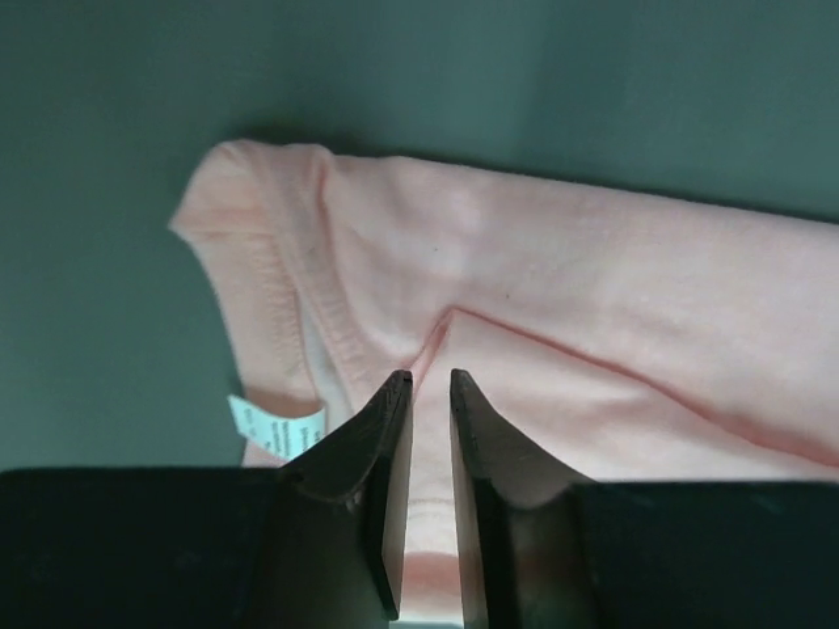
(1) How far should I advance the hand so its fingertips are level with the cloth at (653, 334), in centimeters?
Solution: Looks like 2.0 centimeters.
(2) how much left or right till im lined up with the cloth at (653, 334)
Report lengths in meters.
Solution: 0.072 meters to the right, more or less.
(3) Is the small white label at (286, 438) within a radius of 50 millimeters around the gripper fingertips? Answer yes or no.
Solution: no
